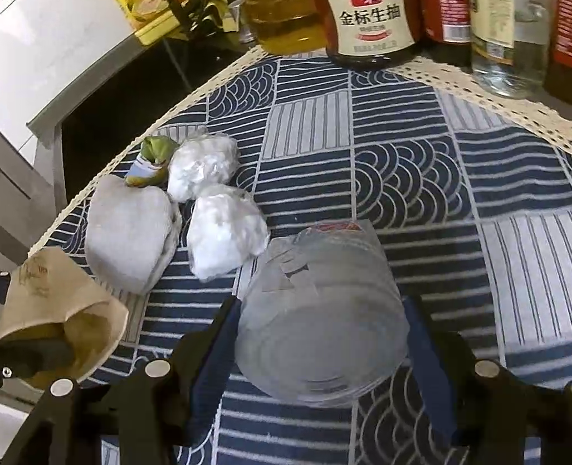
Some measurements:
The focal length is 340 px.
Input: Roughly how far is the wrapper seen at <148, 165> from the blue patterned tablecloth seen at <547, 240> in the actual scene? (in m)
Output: 0.267 metres
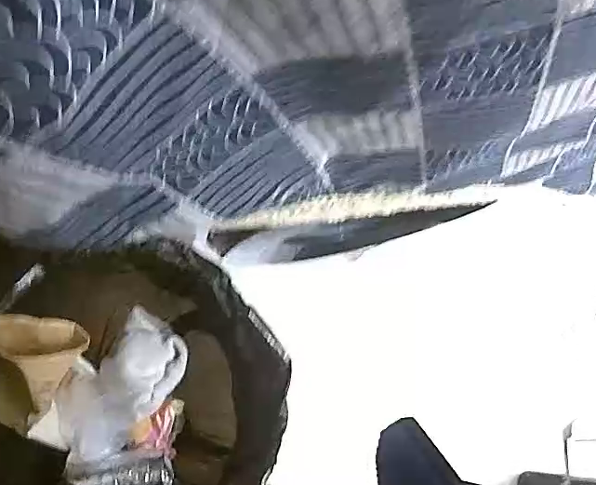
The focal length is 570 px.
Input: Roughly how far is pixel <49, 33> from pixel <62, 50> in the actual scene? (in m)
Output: 0.010 metres
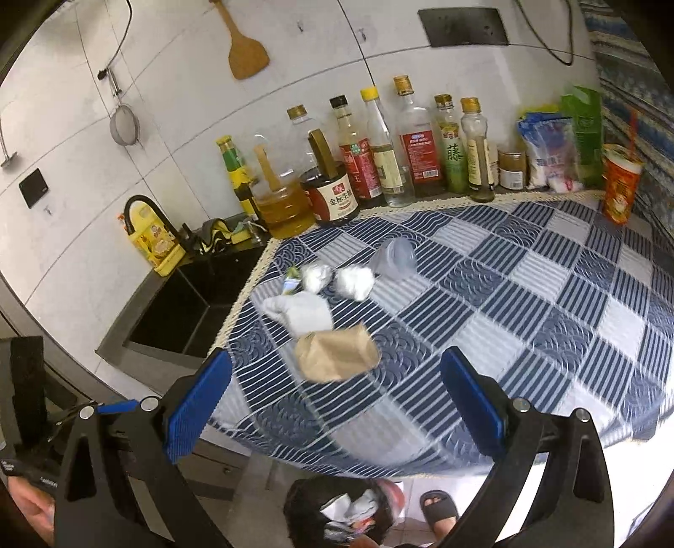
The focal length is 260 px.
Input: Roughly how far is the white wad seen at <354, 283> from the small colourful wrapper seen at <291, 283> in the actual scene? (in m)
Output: 0.092 metres
